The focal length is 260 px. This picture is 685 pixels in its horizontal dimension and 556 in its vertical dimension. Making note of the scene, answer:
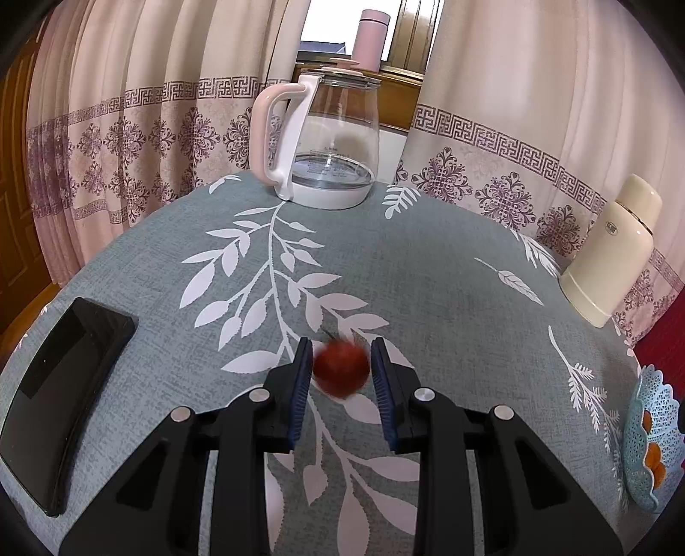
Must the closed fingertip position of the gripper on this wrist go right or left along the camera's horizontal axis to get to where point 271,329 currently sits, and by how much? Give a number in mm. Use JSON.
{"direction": "left", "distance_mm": 48}

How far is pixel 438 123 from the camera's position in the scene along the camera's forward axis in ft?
1.26

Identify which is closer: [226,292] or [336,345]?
[336,345]

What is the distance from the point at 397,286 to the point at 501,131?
0.42 meters

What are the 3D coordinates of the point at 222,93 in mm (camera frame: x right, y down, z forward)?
(-247, -392, 412)

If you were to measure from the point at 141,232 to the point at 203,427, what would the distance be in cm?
24.5

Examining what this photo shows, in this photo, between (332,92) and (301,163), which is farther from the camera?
(301,163)

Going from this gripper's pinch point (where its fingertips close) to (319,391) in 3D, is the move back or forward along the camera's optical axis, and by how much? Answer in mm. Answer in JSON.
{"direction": "forward", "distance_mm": 21}

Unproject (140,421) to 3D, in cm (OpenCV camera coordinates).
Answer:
(-11.5, 8.2, 10.3)

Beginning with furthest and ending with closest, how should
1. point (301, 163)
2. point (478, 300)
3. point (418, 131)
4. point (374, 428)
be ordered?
1. point (418, 131)
2. point (301, 163)
3. point (478, 300)
4. point (374, 428)

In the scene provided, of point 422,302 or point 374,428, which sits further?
point 422,302

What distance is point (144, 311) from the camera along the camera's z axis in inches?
6.28

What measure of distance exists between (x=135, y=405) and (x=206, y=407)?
0.05 metres

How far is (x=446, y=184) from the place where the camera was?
0.49 metres

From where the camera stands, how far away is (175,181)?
1.772 feet

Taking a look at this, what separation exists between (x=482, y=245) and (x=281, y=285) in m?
0.30

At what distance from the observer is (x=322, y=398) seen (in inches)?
5.83

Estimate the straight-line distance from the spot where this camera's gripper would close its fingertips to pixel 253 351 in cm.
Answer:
6.7

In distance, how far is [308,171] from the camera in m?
0.33

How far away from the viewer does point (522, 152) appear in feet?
1.27

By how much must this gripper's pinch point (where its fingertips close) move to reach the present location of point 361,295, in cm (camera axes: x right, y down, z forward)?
(1.9, -2.2, 9.4)

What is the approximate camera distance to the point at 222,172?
20.41 inches

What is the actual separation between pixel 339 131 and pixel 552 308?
0.37 metres

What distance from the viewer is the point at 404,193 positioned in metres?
0.43

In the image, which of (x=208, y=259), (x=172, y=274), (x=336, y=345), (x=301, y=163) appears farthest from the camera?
(x=301, y=163)

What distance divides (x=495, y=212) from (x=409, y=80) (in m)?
0.34

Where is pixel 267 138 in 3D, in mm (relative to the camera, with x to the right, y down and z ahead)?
(-83, -161, 262)
